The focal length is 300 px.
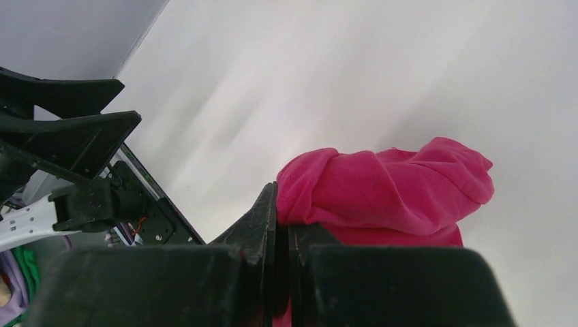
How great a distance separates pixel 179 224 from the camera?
53.6 centimetres

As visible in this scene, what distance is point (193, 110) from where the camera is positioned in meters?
0.551

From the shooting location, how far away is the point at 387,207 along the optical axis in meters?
0.119

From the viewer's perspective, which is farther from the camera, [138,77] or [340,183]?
[138,77]

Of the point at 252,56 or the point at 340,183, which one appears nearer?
the point at 340,183

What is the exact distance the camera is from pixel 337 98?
45.7cm

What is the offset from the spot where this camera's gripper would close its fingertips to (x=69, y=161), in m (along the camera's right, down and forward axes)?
(-0.208, -0.020, 0.129)

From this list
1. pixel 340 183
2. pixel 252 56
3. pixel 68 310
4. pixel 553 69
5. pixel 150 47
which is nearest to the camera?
pixel 68 310

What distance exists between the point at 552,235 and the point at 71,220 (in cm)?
65.9

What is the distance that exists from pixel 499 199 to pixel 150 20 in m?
0.700

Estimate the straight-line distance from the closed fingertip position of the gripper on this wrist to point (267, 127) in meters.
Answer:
0.356

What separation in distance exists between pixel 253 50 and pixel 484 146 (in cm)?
38.9

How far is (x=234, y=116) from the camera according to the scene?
518mm

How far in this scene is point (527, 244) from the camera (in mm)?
360

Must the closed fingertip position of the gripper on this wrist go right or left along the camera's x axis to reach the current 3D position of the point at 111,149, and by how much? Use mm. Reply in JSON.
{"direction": "left", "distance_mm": 180}

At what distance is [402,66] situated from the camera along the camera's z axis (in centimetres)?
42.7

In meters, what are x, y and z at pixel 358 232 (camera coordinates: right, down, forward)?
(0.028, 0.028, 0.120)

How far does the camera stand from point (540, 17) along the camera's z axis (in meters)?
0.374

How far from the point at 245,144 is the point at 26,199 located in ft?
1.830

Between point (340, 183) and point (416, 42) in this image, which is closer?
point (340, 183)

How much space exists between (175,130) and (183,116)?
0.099 feet

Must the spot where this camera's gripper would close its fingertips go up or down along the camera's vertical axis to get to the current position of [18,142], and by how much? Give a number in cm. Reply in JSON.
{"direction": "up", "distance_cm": 3.6}

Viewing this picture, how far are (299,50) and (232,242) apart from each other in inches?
17.89

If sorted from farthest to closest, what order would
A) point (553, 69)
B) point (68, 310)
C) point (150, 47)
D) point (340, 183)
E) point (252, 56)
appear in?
point (150, 47) → point (252, 56) → point (553, 69) → point (340, 183) → point (68, 310)

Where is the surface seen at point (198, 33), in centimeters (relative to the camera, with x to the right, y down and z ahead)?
(-17.6, -25.2, 56.0)

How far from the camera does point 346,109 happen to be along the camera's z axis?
45.0 centimetres

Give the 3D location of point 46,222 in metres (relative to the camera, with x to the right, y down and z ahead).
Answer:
(-0.372, 0.088, 0.445)
